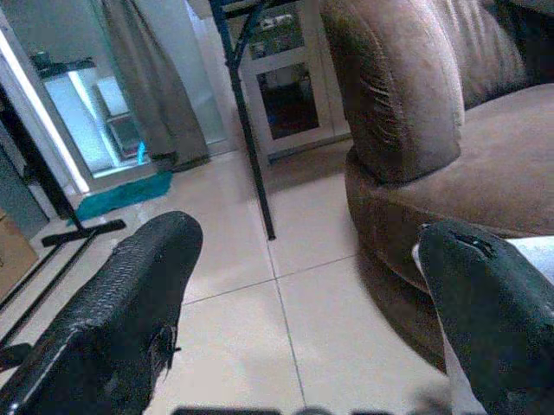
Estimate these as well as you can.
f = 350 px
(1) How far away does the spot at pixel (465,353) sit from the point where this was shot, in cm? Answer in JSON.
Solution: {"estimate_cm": 8.1}
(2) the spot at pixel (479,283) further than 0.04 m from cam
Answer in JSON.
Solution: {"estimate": true}
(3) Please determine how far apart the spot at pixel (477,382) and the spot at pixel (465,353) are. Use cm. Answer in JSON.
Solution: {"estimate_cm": 0.6}
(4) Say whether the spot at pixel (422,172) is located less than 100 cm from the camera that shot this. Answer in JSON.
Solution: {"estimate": true}
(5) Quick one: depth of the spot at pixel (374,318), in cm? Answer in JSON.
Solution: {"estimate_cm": 78.2}
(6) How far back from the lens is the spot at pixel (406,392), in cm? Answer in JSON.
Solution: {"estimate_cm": 61.8}
